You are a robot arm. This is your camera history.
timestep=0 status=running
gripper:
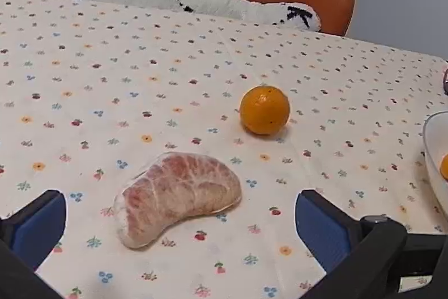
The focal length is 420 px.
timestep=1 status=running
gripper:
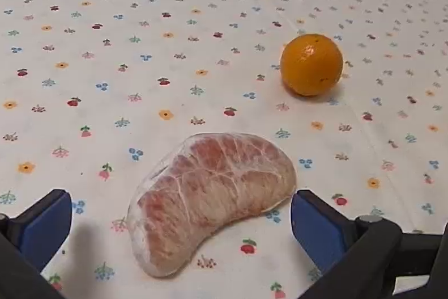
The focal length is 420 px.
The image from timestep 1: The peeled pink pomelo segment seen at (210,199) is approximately 4 cm in width.
